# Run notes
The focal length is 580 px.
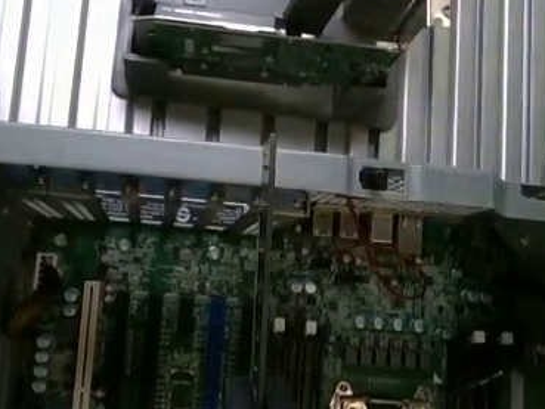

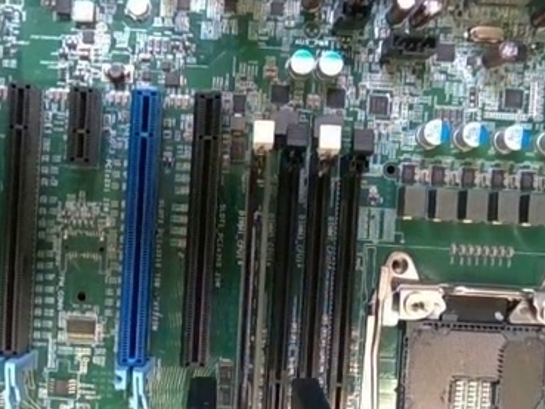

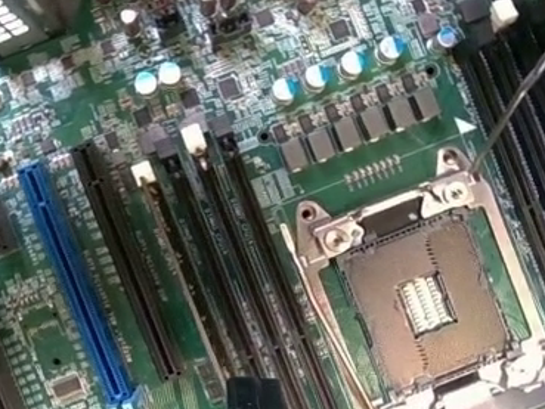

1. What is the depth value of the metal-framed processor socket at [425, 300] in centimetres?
22.1 cm
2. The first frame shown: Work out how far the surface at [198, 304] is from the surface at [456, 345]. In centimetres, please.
18.0 cm
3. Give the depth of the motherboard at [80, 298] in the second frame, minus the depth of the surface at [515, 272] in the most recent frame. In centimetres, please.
-3.3 cm
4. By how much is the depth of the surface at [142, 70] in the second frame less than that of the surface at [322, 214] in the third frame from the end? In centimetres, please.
19.1 cm
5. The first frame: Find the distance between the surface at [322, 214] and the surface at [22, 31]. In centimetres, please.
24.6 cm
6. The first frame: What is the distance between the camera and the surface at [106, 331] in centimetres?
36.0 cm
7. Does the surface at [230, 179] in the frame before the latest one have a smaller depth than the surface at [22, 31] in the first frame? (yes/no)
yes
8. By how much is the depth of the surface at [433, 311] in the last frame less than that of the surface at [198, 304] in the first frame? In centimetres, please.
15.8 cm
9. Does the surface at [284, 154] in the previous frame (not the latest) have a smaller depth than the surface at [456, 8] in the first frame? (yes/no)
yes
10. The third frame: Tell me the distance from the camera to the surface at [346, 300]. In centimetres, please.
21.9 cm
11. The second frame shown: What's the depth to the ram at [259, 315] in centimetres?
19.6 cm
